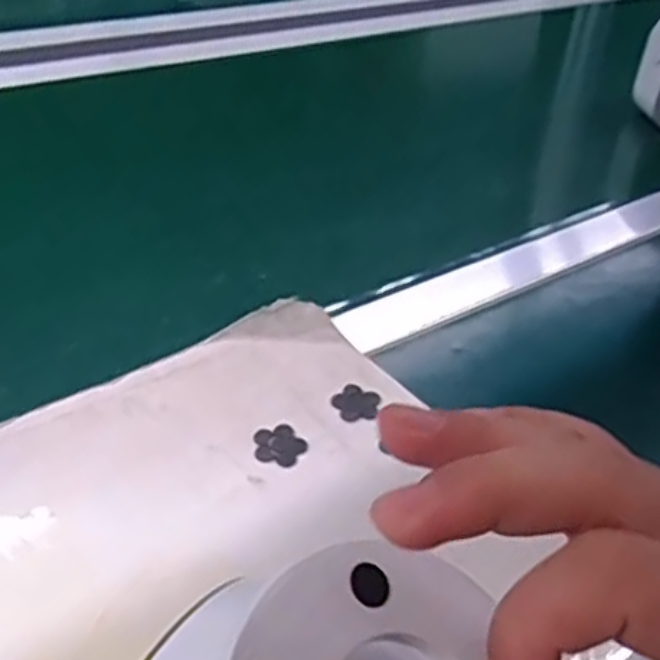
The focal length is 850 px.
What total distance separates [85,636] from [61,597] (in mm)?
21

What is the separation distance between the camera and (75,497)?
1.266 ft

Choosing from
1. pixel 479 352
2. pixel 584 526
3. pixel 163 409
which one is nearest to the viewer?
pixel 584 526

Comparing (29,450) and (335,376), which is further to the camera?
(335,376)

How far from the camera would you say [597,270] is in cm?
59.3

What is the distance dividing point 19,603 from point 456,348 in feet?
0.91

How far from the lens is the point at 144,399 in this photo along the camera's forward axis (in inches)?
17.44

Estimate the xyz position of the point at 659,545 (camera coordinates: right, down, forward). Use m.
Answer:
(0.061, 0.040, 0.153)

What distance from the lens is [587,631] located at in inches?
5.72

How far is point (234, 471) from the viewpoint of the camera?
16.11 inches

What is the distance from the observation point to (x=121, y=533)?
374 millimetres

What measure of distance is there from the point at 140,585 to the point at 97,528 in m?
0.04

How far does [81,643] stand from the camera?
1.079 ft

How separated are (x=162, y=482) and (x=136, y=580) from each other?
0.180ft

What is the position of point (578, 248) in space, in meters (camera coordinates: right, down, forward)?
(0.290, -0.095, 0.977)

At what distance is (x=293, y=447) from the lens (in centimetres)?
42.5

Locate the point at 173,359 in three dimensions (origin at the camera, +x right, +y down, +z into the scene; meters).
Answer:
(-0.084, 0.016, 0.466)

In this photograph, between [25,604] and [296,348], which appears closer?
[25,604]

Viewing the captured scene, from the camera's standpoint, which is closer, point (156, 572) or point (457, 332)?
point (156, 572)

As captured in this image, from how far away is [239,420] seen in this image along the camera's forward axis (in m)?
0.44

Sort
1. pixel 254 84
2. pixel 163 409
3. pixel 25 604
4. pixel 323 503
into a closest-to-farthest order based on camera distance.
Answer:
pixel 25 604 < pixel 323 503 < pixel 163 409 < pixel 254 84

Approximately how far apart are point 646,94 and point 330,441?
58.5cm

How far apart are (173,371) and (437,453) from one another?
312mm
